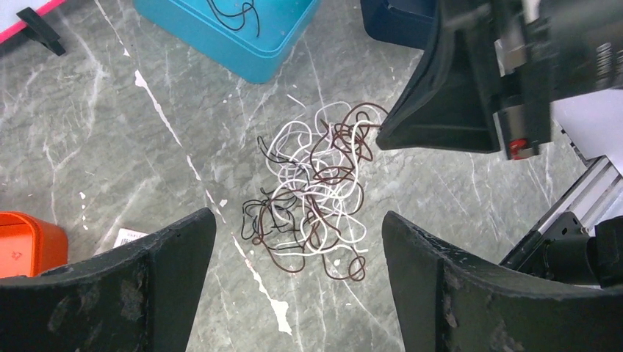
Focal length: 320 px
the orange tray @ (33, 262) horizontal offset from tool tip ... Left 19.1 centimetres.
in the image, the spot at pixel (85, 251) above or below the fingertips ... Below.
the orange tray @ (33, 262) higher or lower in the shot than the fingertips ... Lower.
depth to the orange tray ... 22.3 centimetres.
